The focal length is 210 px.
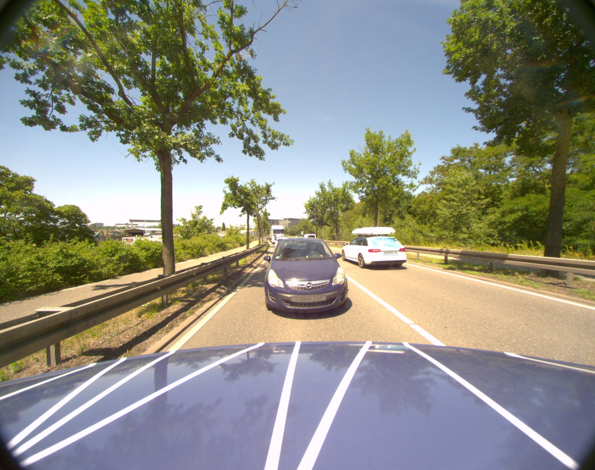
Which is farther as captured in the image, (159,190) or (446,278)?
(446,278)

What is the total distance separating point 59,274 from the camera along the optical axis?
18.9 ft

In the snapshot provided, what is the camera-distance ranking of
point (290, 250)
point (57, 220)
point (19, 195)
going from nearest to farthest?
point (290, 250), point (19, 195), point (57, 220)

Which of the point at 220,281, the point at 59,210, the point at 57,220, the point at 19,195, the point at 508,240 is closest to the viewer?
the point at 220,281

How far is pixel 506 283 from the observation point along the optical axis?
6.06 metres

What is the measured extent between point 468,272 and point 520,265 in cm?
206

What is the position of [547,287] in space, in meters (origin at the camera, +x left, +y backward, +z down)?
(-6.47, -5.43, 1.30)

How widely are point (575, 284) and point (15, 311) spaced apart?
13.6 metres

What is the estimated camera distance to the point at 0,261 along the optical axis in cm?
461

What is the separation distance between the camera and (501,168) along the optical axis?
2079cm

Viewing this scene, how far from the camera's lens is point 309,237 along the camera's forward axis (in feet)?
101

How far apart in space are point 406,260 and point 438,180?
2166 centimetres

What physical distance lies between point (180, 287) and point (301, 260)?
3394mm

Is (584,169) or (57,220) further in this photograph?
(584,169)

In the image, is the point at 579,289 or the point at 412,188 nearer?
the point at 579,289

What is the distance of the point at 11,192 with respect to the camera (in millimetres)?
9560

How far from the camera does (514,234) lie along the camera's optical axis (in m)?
18.2

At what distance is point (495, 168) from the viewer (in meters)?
22.4

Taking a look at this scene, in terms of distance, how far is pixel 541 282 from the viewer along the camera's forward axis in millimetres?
5869

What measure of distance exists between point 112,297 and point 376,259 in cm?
806

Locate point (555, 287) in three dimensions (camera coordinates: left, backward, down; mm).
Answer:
(-6812, -5547, 1320)

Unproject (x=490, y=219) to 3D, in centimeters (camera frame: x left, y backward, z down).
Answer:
(-1573, -1716, -151)

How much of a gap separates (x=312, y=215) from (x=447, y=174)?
22258 millimetres
